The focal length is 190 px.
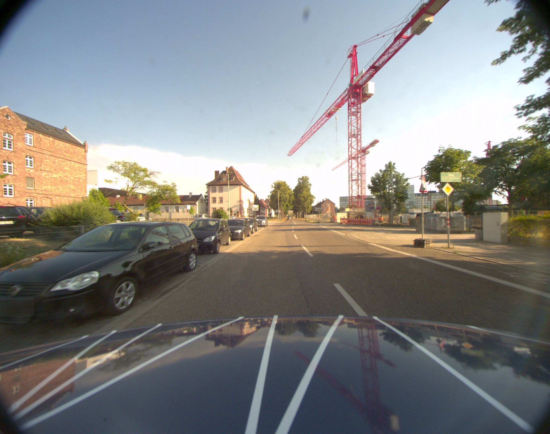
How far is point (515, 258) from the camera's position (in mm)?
6760

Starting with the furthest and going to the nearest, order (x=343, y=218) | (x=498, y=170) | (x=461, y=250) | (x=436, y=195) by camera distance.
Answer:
(x=343, y=218) → (x=498, y=170) → (x=436, y=195) → (x=461, y=250)

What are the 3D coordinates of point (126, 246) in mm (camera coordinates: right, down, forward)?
(-3604, 671, 4670)

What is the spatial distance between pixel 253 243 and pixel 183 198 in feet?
198

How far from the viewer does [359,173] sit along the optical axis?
129 ft

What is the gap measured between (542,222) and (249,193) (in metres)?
68.7

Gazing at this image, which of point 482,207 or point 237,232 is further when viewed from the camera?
point 482,207

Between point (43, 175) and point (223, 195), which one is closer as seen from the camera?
point (43, 175)

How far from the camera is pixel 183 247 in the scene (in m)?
5.18

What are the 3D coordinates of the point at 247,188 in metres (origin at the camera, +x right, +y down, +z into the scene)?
(-10.21, -10.95, 68.73)

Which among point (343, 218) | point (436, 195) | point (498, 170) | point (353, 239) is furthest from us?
point (343, 218)

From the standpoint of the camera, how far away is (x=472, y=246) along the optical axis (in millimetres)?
9024

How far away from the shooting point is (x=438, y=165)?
17593 millimetres

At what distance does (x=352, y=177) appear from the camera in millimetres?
38466

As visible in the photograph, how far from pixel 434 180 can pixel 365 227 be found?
28.2ft

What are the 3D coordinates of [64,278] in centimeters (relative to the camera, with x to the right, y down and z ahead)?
(-294, 83, 269)

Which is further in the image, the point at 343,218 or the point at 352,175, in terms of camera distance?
the point at 352,175

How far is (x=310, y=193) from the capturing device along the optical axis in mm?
65588

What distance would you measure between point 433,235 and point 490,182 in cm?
1722

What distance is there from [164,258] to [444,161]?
77.2 feet

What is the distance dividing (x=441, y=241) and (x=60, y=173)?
60120mm

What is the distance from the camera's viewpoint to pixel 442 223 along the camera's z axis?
13.9m

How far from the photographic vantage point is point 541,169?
16.4m
